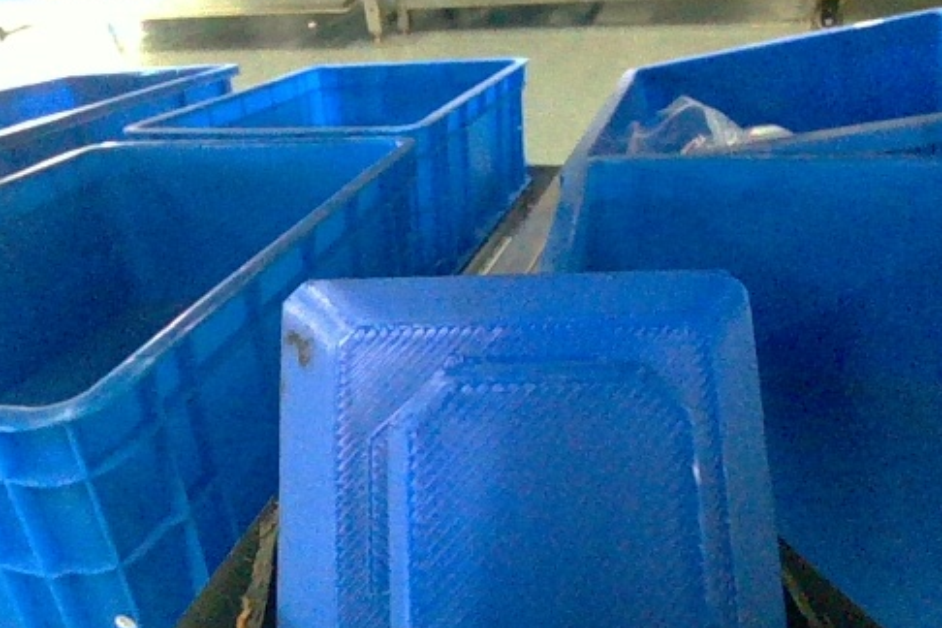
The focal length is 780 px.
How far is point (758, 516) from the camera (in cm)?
6.7
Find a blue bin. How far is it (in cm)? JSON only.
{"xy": [97, 425], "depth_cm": 30.0}
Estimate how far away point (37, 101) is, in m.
1.240
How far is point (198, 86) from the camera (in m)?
1.118
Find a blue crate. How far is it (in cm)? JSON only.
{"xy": [485, 431], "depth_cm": 6.5}
